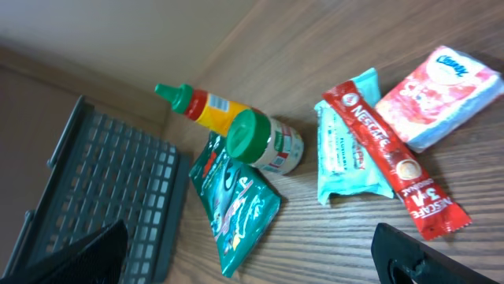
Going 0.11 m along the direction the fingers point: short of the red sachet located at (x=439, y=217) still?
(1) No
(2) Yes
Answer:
(1)
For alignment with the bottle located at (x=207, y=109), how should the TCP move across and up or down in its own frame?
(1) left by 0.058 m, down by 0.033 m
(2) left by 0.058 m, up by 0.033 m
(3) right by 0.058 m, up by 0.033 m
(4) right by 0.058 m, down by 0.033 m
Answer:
(1)
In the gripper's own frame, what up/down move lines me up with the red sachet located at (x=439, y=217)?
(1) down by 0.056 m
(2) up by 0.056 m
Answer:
(1)
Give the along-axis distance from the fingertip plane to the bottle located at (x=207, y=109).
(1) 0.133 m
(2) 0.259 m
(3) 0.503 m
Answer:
(2)
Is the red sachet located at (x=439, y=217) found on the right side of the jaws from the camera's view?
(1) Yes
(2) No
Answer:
(1)
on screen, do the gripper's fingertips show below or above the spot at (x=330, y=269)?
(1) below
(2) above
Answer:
(2)
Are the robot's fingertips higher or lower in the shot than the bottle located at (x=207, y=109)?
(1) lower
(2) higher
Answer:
(1)
